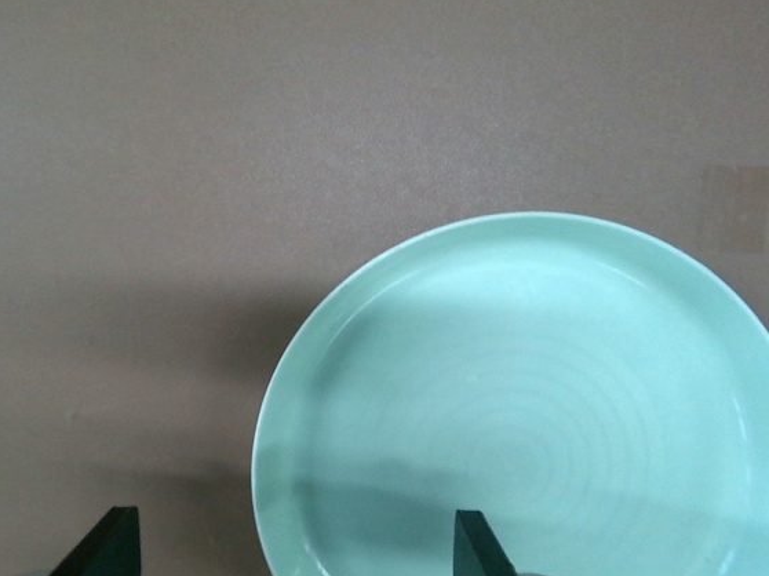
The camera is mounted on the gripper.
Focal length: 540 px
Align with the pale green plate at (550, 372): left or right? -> right
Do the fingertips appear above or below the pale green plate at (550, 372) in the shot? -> below
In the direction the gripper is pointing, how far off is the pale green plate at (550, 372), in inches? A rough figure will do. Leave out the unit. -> 1
